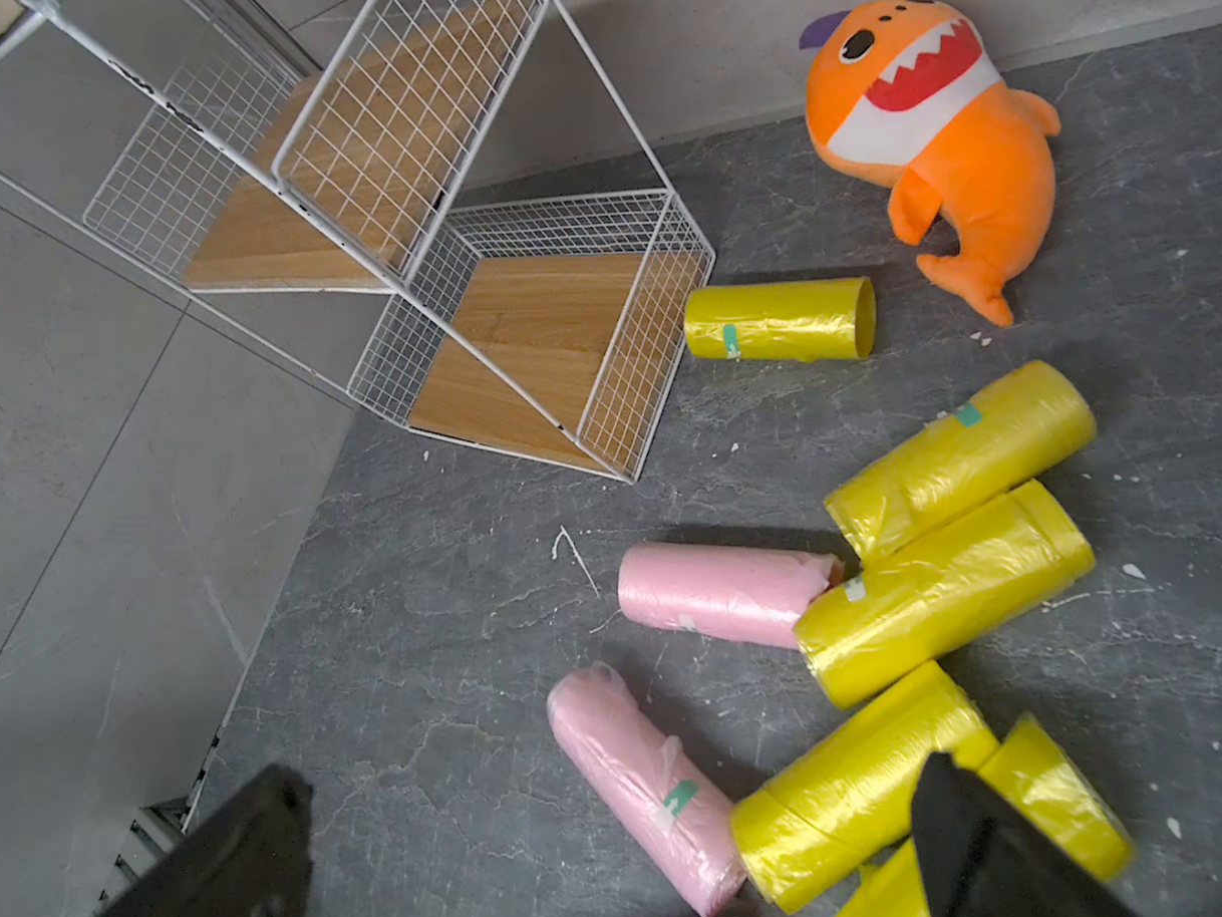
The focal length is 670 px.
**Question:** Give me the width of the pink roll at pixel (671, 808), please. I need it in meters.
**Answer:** Something like 0.050 m.

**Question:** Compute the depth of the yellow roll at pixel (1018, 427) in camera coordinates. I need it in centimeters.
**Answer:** 35.0 cm from the camera.

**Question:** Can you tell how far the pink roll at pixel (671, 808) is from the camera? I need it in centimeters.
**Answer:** 36.3 cm from the camera.

